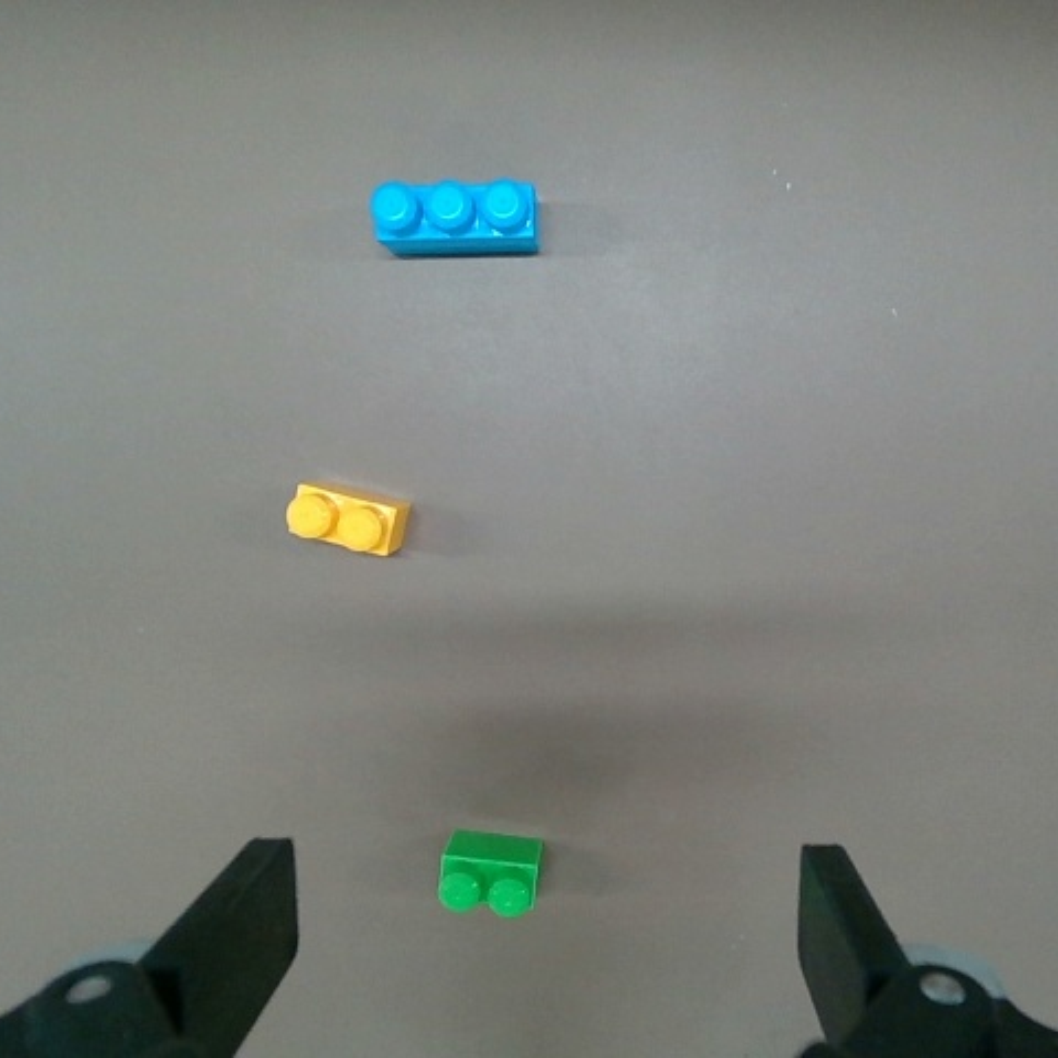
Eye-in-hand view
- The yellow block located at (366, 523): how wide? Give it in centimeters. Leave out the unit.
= 3.6
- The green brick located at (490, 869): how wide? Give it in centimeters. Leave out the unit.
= 6.3
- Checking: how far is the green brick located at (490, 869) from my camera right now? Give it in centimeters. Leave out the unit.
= 54.7
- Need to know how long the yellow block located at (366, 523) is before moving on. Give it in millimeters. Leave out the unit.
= 69
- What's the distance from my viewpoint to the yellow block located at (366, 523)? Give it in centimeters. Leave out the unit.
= 51.5
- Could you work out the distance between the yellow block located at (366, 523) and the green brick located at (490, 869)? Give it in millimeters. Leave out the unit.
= 235
